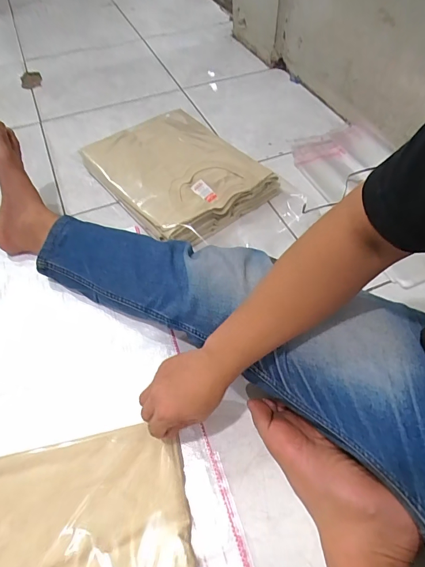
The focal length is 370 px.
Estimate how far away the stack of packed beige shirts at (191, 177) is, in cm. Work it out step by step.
Edge pixels: (80, 151), (279, 189)
Physical span: about 42.9 cm
Span in the image = sqrt((279 - 80)^2 + (189 - 151)^2) = 203 px
Distance = focal length * physical span / span in the image = 370 * 42.9 / 203 = 78.2 cm
